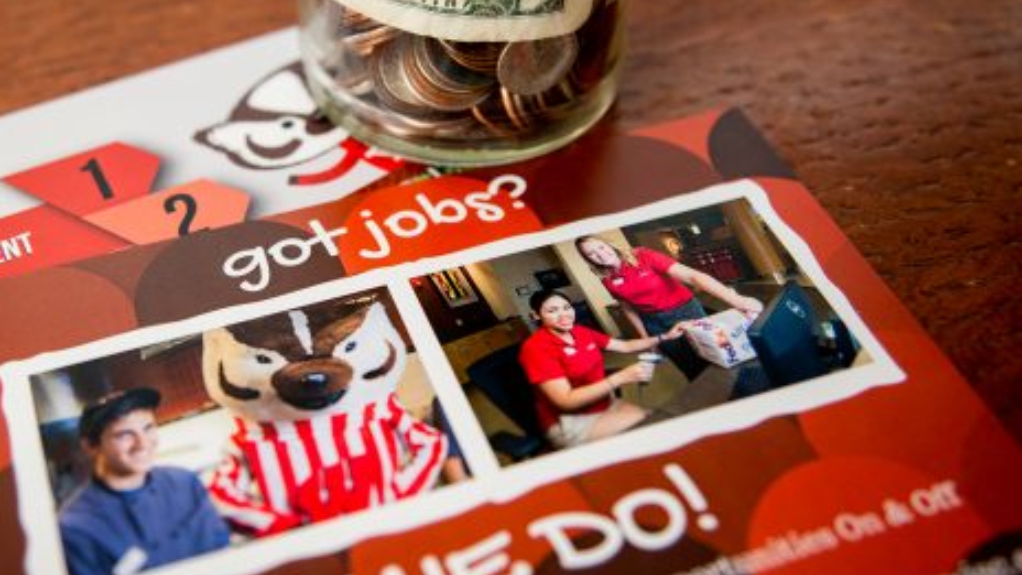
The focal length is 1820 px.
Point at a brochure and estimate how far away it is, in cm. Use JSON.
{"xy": [3, 223], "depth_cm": 42.7}
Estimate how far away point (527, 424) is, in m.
0.38
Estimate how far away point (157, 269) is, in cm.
41.2
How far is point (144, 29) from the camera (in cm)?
48.3
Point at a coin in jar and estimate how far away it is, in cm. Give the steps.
Location: (536, 64)
Opposite edges: (498, 78), (575, 47)
Size in the image = sqrt((575 - 498)^2 + (78 - 47)^2) = 83 px
True size ≈ 1.9 cm
Distance from the camera = focal length * true size / size in the image = 1820 * 1.9 / 83 = 41.7 cm
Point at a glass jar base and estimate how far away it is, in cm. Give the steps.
Location: (459, 139)
Opposite edges: (320, 109), (589, 128)
Size in the image = sqrt((589 - 320)^2 + (128 - 109)^2) = 270 px
True size ≈ 6.5 cm
Distance from the camera = focal length * true size / size in the image = 1820 * 6.5 / 270 = 43.8 cm
